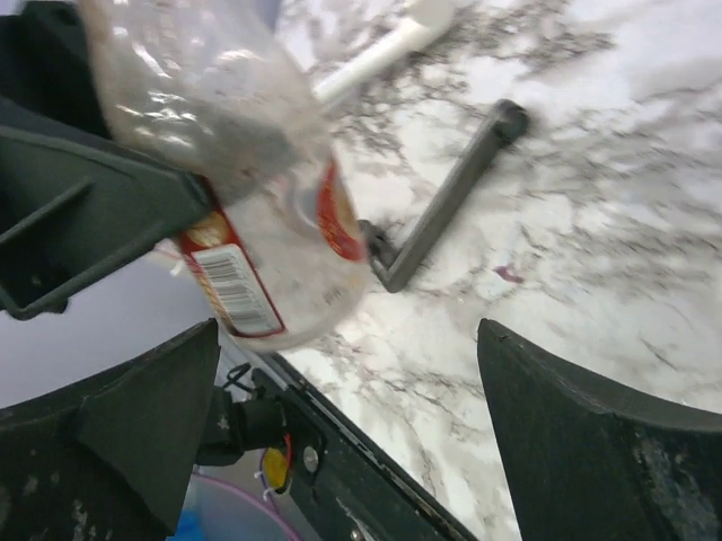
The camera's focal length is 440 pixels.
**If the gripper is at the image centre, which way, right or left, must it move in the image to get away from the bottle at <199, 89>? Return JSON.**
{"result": "right"}

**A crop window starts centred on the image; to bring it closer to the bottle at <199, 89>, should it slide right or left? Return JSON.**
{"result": "left"}

